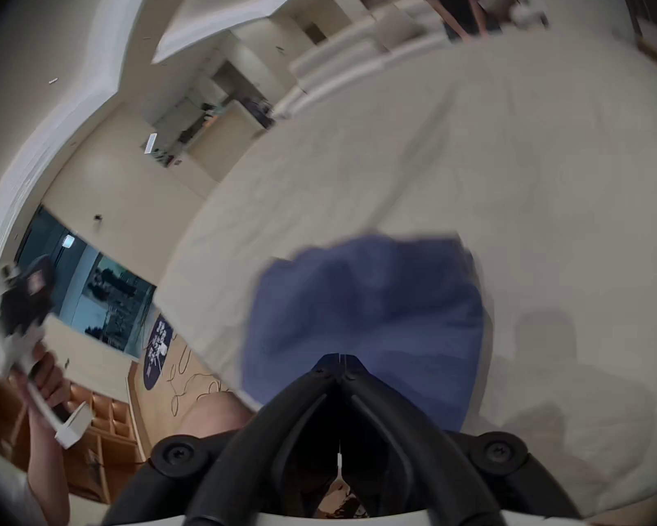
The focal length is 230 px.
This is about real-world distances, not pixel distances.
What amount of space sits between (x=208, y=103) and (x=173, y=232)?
414.1 centimetres

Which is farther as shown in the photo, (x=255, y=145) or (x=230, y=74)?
(x=230, y=74)

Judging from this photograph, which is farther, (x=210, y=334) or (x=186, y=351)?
(x=186, y=351)

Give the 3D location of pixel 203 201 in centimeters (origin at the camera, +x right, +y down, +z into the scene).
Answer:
(-198.0, -96.2, 325.4)

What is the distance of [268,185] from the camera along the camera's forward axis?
0.56 metres

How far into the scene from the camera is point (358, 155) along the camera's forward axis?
0.37 meters

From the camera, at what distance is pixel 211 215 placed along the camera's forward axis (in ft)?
2.78

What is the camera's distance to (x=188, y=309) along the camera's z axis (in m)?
0.51

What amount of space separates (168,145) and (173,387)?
587.6cm

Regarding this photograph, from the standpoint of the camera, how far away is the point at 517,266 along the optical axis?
14.4 cm

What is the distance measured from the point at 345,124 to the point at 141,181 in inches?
135.92

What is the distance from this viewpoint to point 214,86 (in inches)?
162.20

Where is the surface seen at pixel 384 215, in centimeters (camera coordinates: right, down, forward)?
(6.4, -5.5, 25.9)

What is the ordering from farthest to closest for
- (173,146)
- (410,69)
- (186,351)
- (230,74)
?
(173,146), (230,74), (186,351), (410,69)

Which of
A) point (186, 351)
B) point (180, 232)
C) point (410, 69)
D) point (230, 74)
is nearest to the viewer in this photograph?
point (410, 69)

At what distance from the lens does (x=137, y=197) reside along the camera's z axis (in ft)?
8.07

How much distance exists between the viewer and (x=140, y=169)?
2439mm

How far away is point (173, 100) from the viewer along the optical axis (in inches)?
160.03

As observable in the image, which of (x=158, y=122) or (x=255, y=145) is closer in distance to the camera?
(x=255, y=145)

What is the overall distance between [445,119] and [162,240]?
361.2cm

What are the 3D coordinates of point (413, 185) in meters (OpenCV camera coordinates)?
(0.101, -0.092, 0.254)

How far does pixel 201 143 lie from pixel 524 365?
4.48 metres

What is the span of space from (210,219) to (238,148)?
3.89 metres
